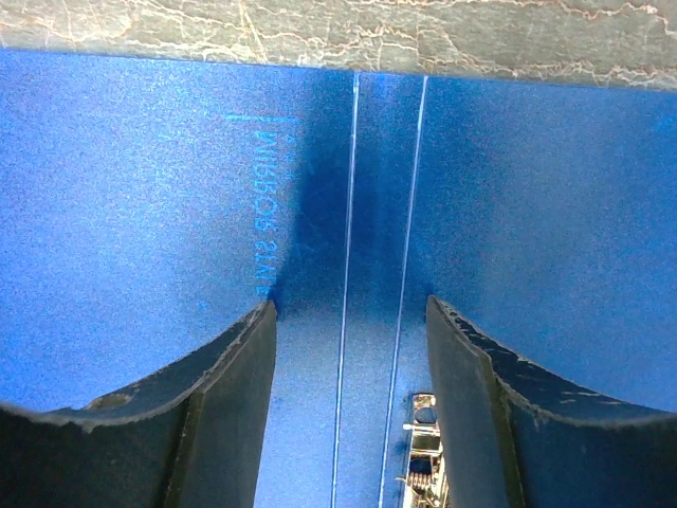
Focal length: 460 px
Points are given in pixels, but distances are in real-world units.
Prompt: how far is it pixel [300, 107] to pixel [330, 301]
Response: around 6.0 cm

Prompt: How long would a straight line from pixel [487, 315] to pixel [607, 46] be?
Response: around 8.4 cm

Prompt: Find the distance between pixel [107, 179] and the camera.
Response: around 13.9 cm

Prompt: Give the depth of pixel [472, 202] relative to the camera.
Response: around 13.4 cm

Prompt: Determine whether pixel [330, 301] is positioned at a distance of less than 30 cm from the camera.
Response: yep

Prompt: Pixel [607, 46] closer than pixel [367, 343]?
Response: yep

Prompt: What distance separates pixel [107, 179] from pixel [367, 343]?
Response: around 9.5 cm

